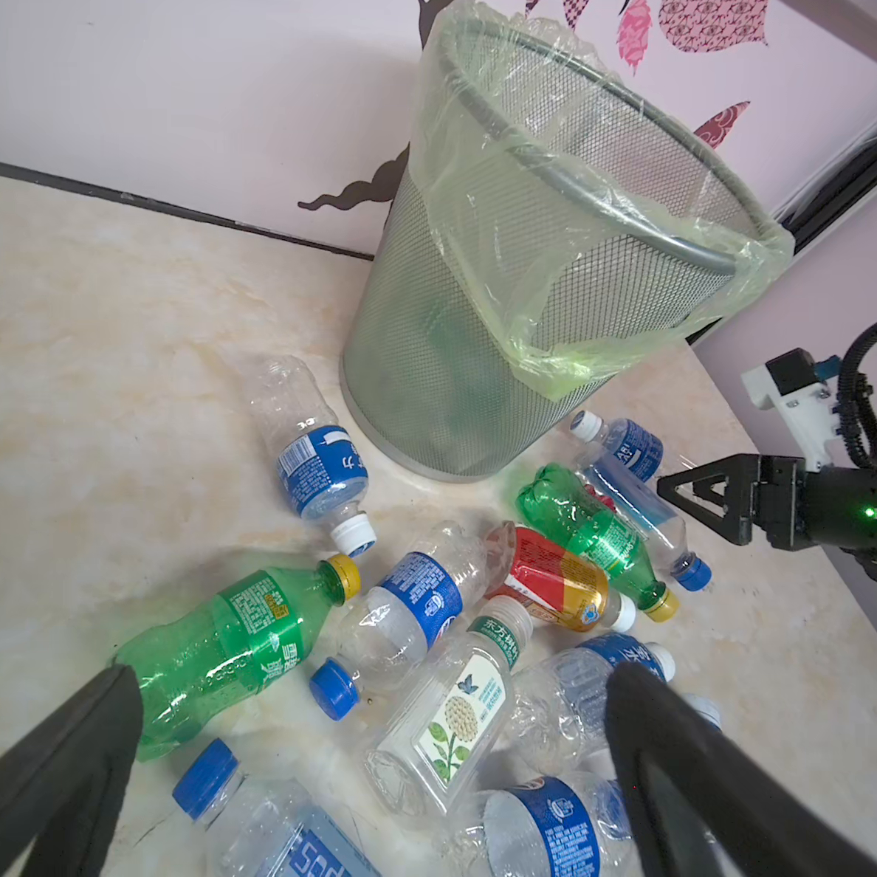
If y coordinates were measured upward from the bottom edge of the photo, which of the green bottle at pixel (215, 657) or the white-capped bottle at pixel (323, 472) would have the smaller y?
The green bottle
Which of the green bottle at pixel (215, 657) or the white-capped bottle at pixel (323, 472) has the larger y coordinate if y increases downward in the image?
The green bottle
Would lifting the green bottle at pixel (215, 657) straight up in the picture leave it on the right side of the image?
No
